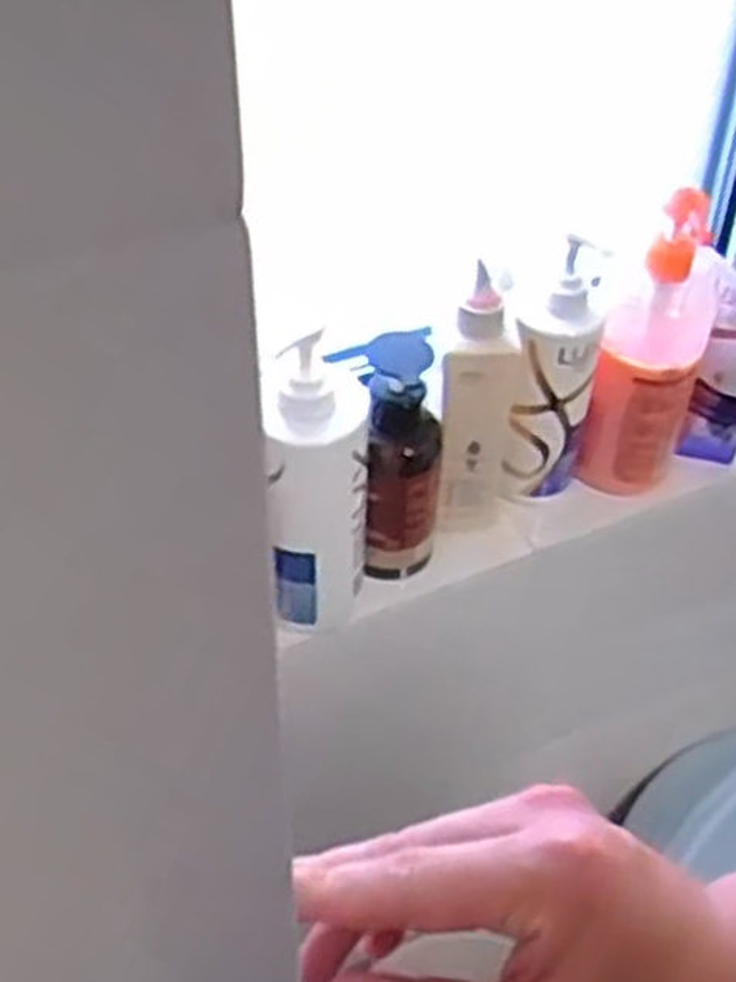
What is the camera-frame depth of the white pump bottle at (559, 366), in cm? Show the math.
Edge pixels: (568, 235), (549, 498)
Physical span across the line of sight ~ 19.0 cm
Span in the image = sqrt((568 - 549)**2 + (498 - 235)**2) = 264 px
Focal length ~ 1230 px
Distance = focal length * physical span / span in the image = 1230 * 19.0 / 264 = 88.5 cm
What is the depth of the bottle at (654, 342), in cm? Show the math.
Edge pixels: (699, 190), (606, 492)
Physical span across the line of sight ~ 23.2 cm
Span in the image = sqrt((699 - 606)**2 + (492 - 190)**2) = 316 px
Distance = focal length * physical span / span in the image = 1230 * 23.2 / 316 = 90.3 cm
